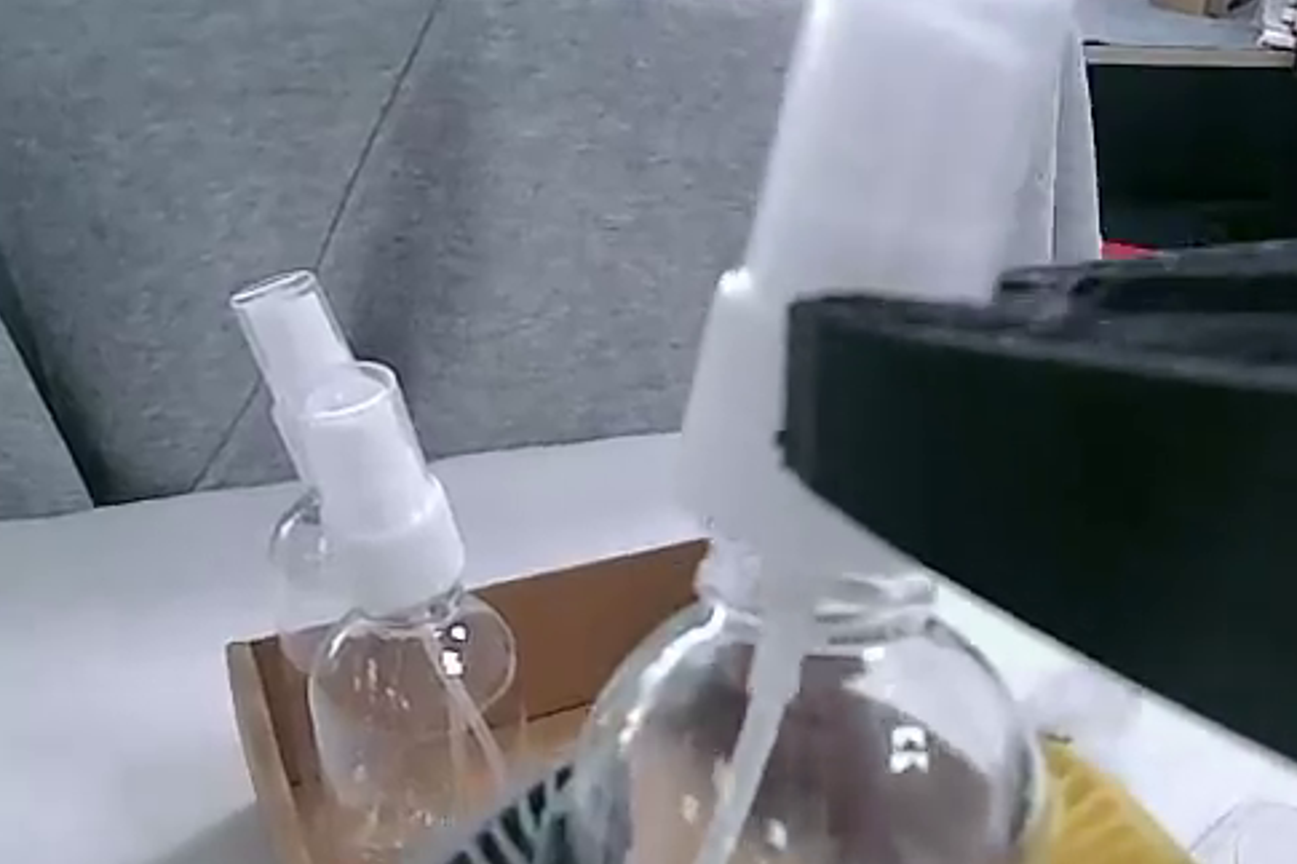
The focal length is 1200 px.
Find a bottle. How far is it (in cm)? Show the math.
Pixel: (415, 691)
Edges: (330, 635), (497, 615)
Apparent size = √((497 − 330)² + (635 − 615)²) = 168 px
True size ≈ 3.4 cm
Distance from the camera = focal length × true size ÷ apparent size = 1200 × 3.4 ÷ 168 = 24.3 cm
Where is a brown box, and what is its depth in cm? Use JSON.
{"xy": [581, 616], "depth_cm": 36.5}
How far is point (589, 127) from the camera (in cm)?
46.4
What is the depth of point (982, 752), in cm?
10.1
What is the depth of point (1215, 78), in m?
1.989
